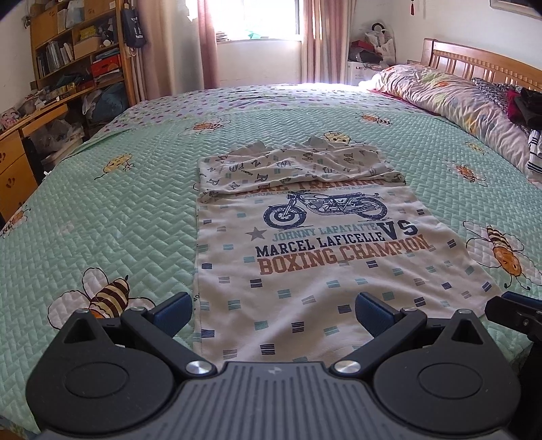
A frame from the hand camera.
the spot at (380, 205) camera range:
14.8 inches.
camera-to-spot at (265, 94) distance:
45.2 inches.
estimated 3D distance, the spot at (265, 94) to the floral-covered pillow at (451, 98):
36.6 inches.
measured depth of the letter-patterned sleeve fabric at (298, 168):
17.7 inches.
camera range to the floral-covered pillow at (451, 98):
33.4 inches.
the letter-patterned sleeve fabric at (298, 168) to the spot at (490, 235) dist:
14.6 inches.
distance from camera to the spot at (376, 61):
74.1 inches.
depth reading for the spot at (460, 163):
21.6 inches.
